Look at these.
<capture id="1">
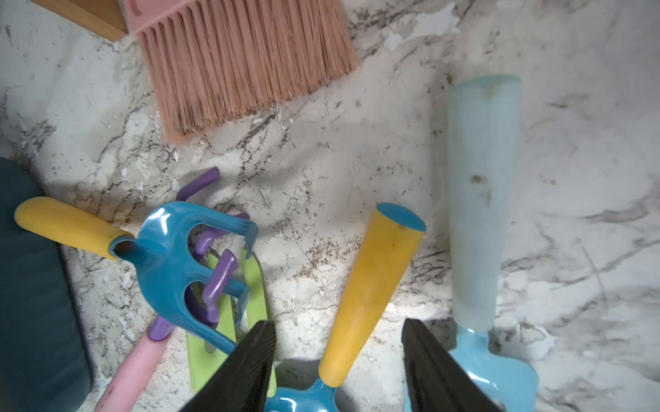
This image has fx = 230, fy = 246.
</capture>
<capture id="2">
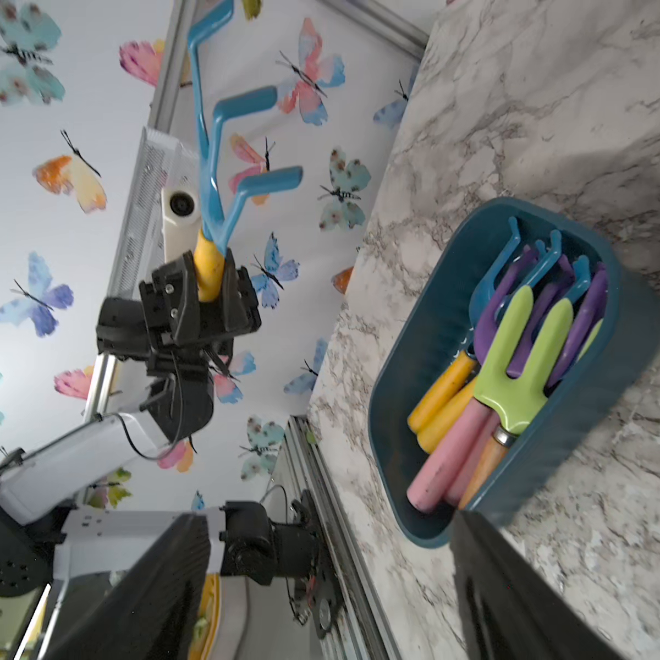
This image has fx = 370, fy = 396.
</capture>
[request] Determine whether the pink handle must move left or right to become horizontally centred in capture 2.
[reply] Left.
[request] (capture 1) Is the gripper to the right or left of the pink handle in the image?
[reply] Right.
